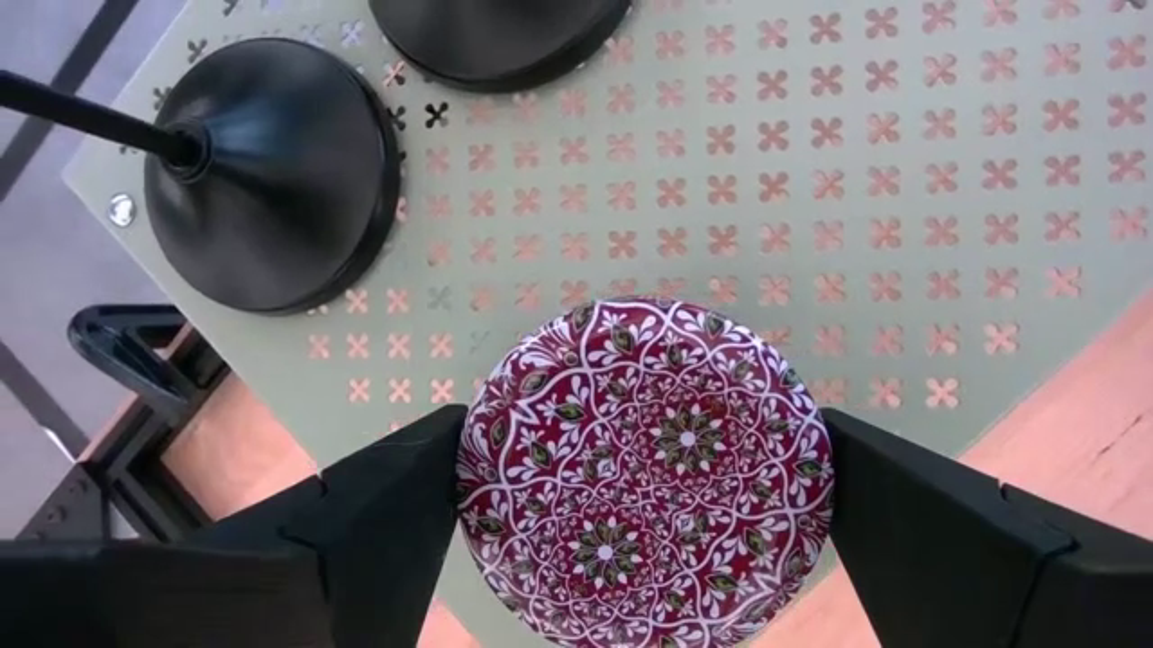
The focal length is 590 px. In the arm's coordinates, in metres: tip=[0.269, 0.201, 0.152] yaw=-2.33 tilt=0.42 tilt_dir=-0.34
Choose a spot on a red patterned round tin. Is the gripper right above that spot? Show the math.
Red patterned round tin: pixel (644, 470)
Where the gripper would land: (635, 431)
Error right in the picture ≈ 0.003 m
Error up in the picture ≈ -0.003 m
Picture right, in the arm's axes = (cos(yaw), sin(yaw)) = (cos(-2.33), sin(-2.33)) = (-0.688, -0.725)
Picture up, in the arm's axes = (-sin(yaw), cos(yaw)) = (0.725, -0.688)
Move = error right × picture right + error up × picture up = 0.003 × (-0.688, -0.725) + (-0.003) × (0.725, -0.688) = (-0.004, 0.000) m
Goal = tip + move = (0.269, 0.201) + (-0.004, 0.000) = (0.265, 0.201) m
Length of the move = √((-0.004)² + 0.000²) = 0.004 m
Lined up (within 0.02 m)? 0.004 < 0.02, so yes
